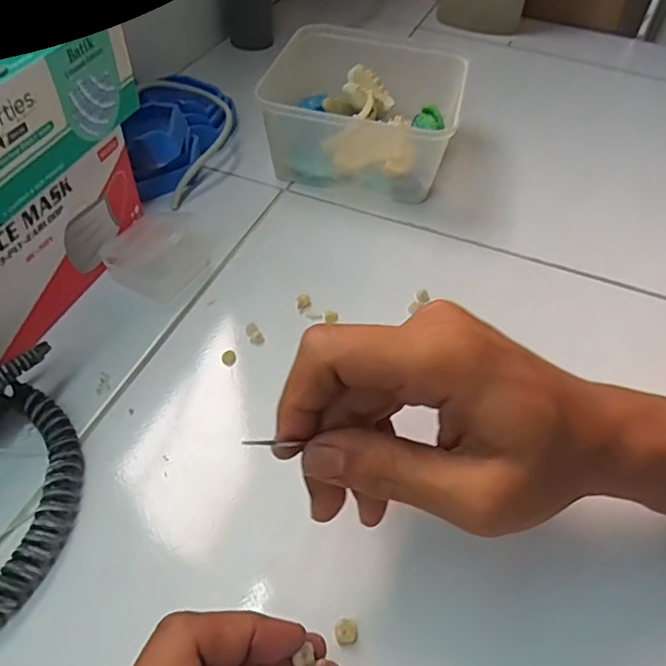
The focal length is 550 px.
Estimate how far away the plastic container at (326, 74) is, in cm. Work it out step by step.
Edge pixels: (256, 93), (457, 128)
Physical span ~ 18.1 cm
Apparent span = sqrt((457 - 256)**2 + (128 - 93)**2) = 204 px
Distance = focal length * physical span / apparent span = 550 * 18.1 / 204 = 48.8 cm
